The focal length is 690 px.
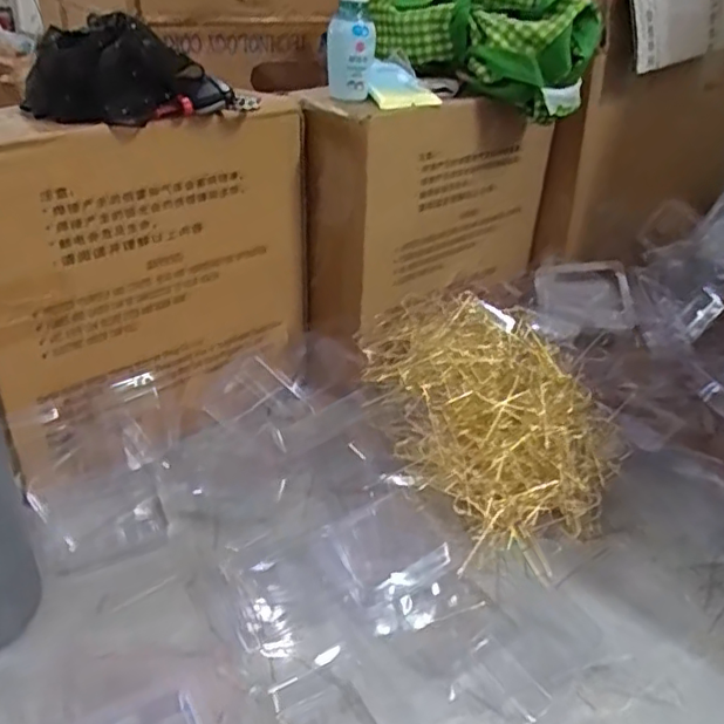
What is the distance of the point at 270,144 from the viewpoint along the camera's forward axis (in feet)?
1.849

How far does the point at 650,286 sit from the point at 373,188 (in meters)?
0.340

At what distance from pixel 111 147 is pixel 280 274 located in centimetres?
19.2

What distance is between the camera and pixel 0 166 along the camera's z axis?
1.391ft

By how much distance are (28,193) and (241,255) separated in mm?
182

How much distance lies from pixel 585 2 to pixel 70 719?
2.120 ft

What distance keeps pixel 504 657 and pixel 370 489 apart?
0.471 feet

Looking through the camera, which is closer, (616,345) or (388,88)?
(388,88)

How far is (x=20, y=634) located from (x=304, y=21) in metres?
0.655

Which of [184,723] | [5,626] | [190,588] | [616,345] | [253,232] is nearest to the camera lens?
[184,723]

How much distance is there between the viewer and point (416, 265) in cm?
65.4

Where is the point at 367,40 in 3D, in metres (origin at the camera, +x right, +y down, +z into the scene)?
(0.004, -0.265, 0.568)

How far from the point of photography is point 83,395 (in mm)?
528

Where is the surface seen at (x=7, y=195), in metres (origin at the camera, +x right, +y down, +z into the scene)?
(-0.224, -0.105, 0.434)

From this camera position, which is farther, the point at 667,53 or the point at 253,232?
the point at 667,53

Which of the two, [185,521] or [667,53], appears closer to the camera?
[185,521]

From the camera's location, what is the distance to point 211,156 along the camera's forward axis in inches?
20.69

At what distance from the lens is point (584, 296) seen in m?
0.718

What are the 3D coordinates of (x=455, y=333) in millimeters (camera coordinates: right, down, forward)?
(75, -23, 553)

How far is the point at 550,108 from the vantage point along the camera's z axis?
0.611m

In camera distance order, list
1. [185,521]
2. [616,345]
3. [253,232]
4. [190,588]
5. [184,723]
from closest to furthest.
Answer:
[184,723] → [190,588] → [185,521] → [253,232] → [616,345]

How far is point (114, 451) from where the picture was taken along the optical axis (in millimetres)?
540

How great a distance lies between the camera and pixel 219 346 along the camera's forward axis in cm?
60.1
